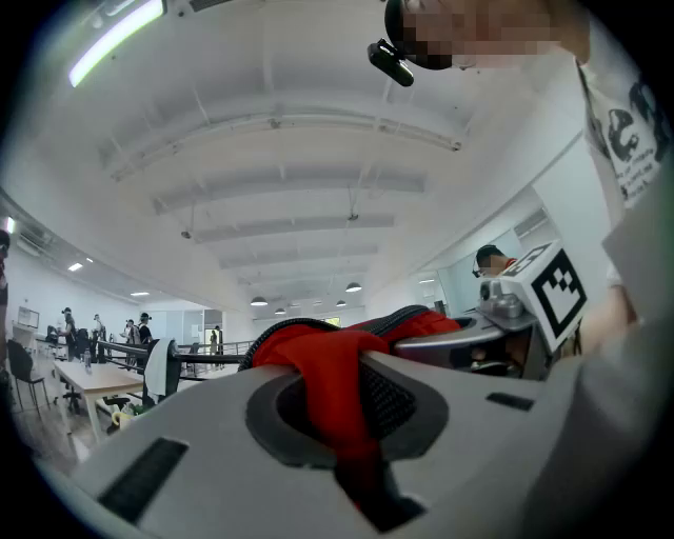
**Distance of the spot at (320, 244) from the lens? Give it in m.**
about 4.981 m

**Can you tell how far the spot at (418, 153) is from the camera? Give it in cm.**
about 229.5 cm

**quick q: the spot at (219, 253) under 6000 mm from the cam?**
yes

